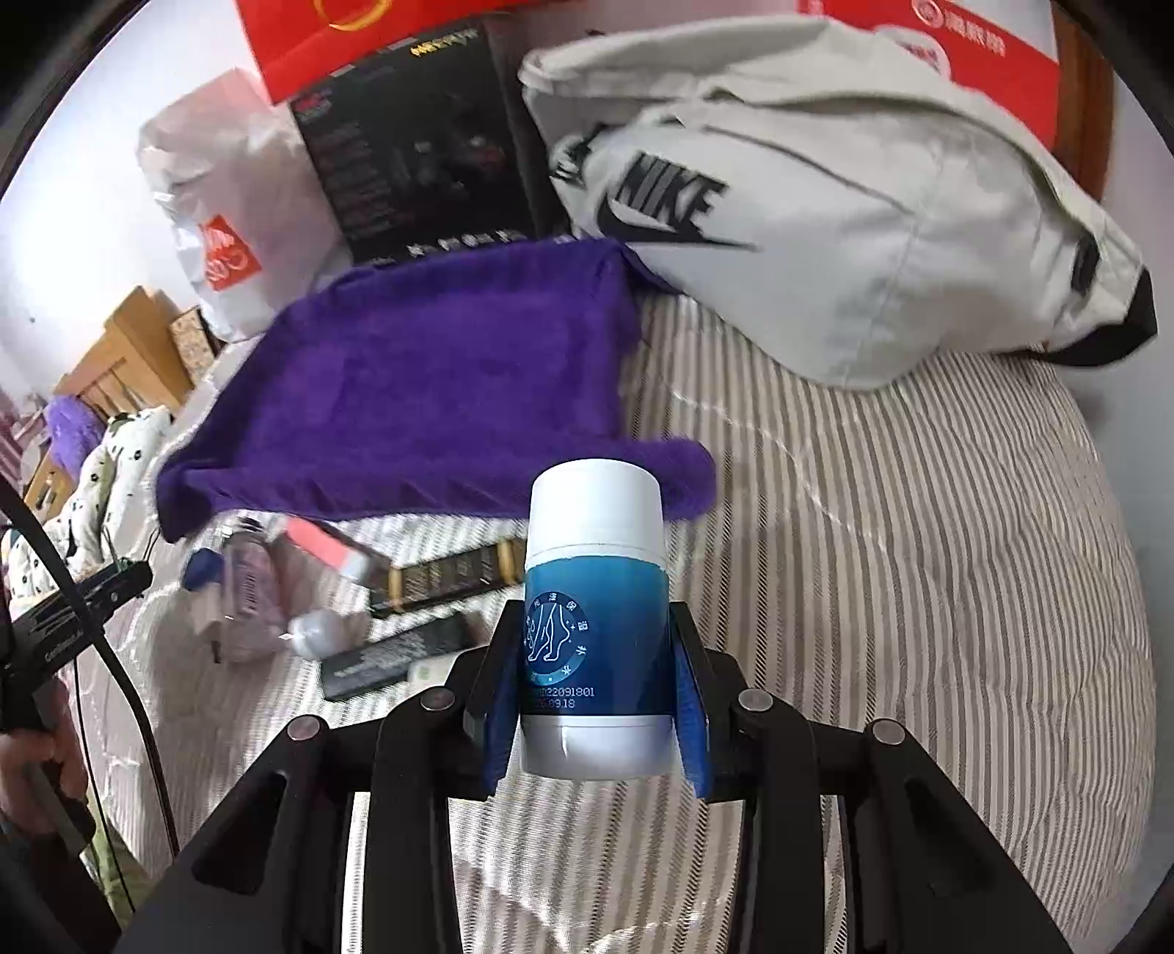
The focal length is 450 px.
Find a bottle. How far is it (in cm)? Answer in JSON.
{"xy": [596, 654], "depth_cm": 8.9}
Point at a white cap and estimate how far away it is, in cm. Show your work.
Position in the image: (588, 508)
Edge pixels: (531, 516), (662, 513)
Size in the image = sqrt((662 - 531)^2 + (516 - 513)^2) = 131 px
Real size ≈ 3.2 cm
Depth = focal length * real size / size in the image = 450 * 3.2 / 131 = 11.0 cm
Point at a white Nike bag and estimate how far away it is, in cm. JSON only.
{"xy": [853, 207], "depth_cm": 14.1}
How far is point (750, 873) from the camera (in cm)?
4.1
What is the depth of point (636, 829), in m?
0.129
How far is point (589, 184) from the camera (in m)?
0.275
